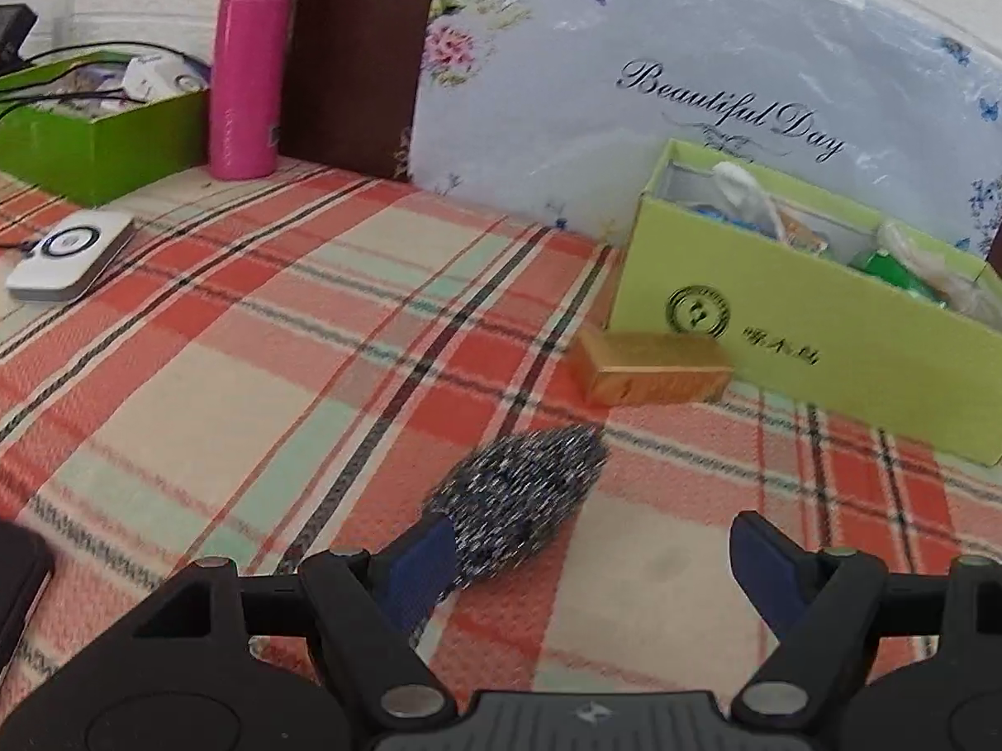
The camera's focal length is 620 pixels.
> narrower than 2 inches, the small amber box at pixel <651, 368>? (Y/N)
Y
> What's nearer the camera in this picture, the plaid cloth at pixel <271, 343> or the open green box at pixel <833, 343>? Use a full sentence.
Of the open green box at pixel <833, 343> and the plaid cloth at pixel <271, 343>, the one nearer the lens is the plaid cloth.
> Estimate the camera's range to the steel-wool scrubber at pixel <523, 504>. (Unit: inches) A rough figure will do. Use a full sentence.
The steel-wool scrubber at pixel <523, 504> lies at roughly 8 inches from the camera.
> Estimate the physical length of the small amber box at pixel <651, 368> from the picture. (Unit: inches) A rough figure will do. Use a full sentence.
Lengthwise, the small amber box at pixel <651, 368> comes in at around 3 inches.
